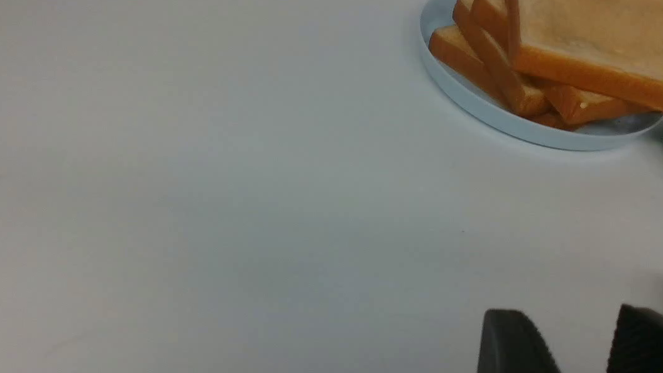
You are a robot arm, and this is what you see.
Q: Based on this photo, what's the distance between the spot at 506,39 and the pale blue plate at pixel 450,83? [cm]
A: 4.4 cm
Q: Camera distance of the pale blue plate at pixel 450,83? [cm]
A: 36.7 cm
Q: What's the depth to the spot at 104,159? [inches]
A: 11.2 in
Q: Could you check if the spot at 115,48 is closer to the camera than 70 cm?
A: Yes
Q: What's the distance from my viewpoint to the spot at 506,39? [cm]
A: 36.4 cm
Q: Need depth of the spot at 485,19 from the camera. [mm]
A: 380 mm
